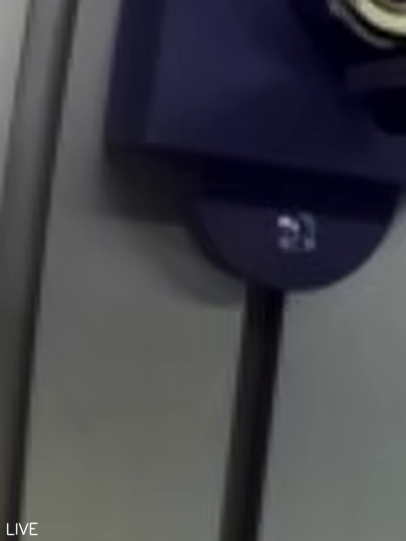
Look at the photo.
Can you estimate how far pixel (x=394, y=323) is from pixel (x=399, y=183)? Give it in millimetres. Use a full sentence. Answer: Taking depth into account, pixel (x=399, y=183) and pixel (x=394, y=323) are 41 mm apart.
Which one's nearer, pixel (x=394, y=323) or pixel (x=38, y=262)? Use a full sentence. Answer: Between pixel (x=394, y=323) and pixel (x=38, y=262), the one closer to the camera is pixel (x=38, y=262).
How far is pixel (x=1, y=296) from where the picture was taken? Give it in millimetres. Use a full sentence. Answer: Pixel (x=1, y=296) lies at roughly 185 mm from the camera.
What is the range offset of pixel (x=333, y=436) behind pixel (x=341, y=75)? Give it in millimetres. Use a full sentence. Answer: The depth gap between pixel (x=341, y=75) and the farther pixel (x=333, y=436) is 35 mm.
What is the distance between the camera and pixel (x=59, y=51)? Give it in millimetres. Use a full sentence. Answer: Pixel (x=59, y=51) sits 183 mm from the camera.
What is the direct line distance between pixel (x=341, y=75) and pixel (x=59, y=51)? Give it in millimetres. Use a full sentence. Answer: The direct distance between pixel (x=341, y=75) and pixel (x=59, y=51) works out to 52 mm.
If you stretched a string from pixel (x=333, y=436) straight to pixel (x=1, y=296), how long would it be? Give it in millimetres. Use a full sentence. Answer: A string stretched from pixel (x=333, y=436) to pixel (x=1, y=296) would measure 75 mm.
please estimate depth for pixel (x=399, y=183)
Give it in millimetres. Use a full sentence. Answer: Pixel (x=399, y=183) appears at a camera distance of 183 mm.
